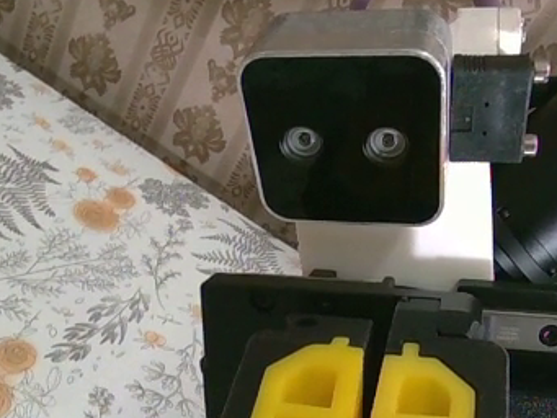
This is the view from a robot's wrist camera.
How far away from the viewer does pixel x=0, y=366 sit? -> 0.43 metres from the camera.
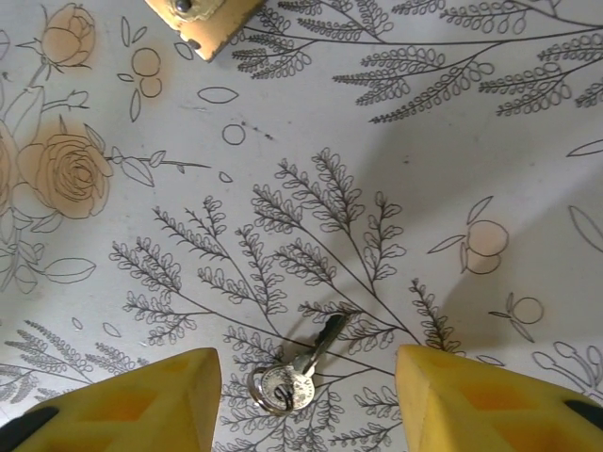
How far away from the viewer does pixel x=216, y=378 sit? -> 0.09 metres from the camera.
